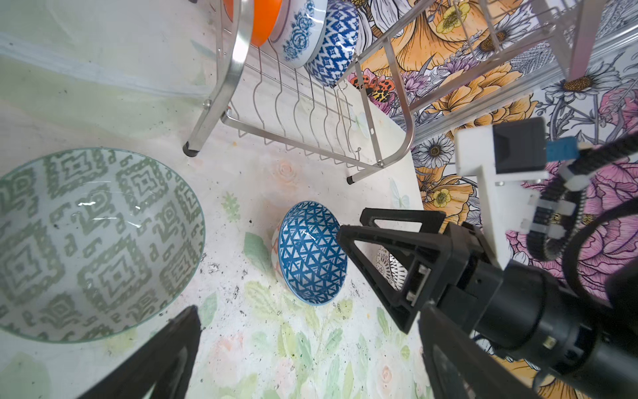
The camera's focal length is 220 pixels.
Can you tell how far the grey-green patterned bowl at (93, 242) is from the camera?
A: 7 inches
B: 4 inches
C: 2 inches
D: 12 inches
A
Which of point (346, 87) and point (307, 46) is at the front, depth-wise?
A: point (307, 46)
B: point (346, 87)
A
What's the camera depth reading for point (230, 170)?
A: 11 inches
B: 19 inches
A
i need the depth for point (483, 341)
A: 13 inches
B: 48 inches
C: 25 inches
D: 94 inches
A
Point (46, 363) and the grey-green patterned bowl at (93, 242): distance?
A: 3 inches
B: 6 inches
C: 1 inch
A
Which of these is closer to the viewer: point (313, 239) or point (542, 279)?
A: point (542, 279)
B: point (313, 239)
A
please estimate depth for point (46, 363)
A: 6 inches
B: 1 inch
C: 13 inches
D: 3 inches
A
